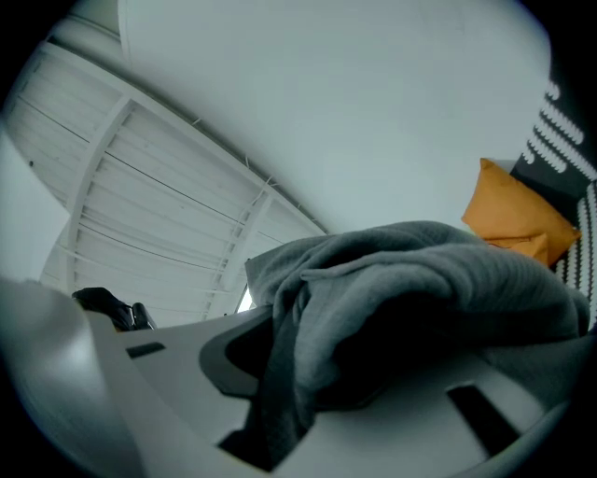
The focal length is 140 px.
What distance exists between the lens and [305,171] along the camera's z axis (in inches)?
42.36

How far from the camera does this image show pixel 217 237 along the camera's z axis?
1.370m

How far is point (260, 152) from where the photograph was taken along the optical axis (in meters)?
1.045

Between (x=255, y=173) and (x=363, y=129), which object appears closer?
(x=363, y=129)

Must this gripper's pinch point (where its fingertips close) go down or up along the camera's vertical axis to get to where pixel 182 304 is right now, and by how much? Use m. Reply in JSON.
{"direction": "down", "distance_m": 0.700}

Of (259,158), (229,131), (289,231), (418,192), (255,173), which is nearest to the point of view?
(418,192)

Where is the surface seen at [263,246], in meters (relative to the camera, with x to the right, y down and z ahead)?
(-0.485, 0.117, 1.840)

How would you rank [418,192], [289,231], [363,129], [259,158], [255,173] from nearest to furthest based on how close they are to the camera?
1. [363,129]
2. [418,192]
3. [259,158]
4. [255,173]
5. [289,231]

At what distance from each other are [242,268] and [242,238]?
1.431 ft

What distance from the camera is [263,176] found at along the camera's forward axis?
1.443 m

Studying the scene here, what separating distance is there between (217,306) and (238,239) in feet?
2.775

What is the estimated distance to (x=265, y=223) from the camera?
176.1cm

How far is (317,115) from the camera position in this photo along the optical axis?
54.2cm

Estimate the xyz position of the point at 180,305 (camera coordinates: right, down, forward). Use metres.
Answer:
(-1.326, 0.762, 1.191)

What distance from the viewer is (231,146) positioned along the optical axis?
3.520 ft

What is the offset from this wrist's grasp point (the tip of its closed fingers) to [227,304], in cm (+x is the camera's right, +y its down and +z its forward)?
(-87.1, 76.5, 138.8)

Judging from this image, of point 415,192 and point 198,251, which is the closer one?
point 415,192

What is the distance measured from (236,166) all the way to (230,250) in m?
0.905

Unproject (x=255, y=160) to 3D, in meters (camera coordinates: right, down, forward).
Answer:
(-0.418, -0.723, 1.187)

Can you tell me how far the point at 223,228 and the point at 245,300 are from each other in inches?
32.66

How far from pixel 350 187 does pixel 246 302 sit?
5.108 feet

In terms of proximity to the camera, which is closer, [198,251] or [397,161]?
[397,161]

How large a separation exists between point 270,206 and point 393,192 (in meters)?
1.353

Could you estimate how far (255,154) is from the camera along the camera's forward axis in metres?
1.096

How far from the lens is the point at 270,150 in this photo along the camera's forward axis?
3.184ft

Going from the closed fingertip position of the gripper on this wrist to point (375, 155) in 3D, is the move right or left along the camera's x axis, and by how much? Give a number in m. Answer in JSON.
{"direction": "right", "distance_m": 0.402}

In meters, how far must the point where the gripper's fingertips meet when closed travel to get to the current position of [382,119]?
0.702
